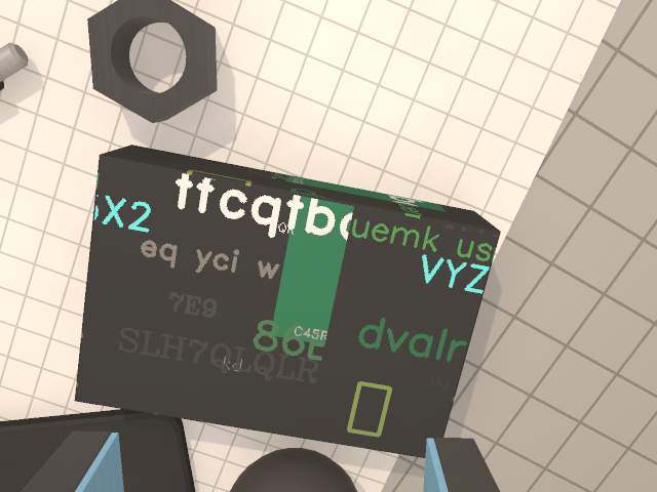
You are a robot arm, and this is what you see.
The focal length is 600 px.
Tell me if the box at 277,301 is nearer to the camera than 0.35 m. Reply YES or NO.

YES.

Tell me if the spot at 319,173 is nearer to the camera than 0.17 m. Reply YES or NO.

NO.

Tell me if the nut at 116,62 is nearer to the camera than 0.1 m. Reply YES or NO.

NO.

Tell me if the spot at 520,160 is nearer to the camera than 0.16 m. Reply YES or NO.

NO.

